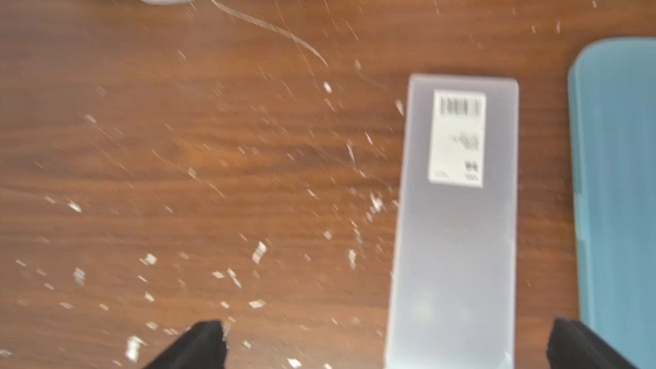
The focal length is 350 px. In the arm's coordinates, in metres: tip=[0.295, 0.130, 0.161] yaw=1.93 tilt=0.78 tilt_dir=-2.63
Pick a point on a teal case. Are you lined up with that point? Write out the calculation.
Teal case: pixel (650, 217)
Going straight down, the gripper lands at: (405, 296)
Gap right in the picture ≈ 0.146 m
Gap up in the picture ≈ 0.044 m
Picture right, in the arm's axes = (cos(yaw), sin(yaw)) = (cos(1.93), sin(1.93)) = (-0.352, 0.936)
Picture up, in the arm's axes = (-sin(yaw), cos(yaw)) = (-0.936, -0.352)
Move = gap right × picture right + gap up × picture up = 0.146 × (-0.352, 0.936) + 0.044 × (-0.936, -0.352) = (-0.093, 0.121) m
New position = tip + move = (0.295, 0.130) + (-0.093, 0.121) = (0.202, 0.251) m
Length of the move = √((-0.093)² + 0.121²) = 0.153 m
Lined up (within 0.02 m)? 0.153 ≥ 0.02, so no
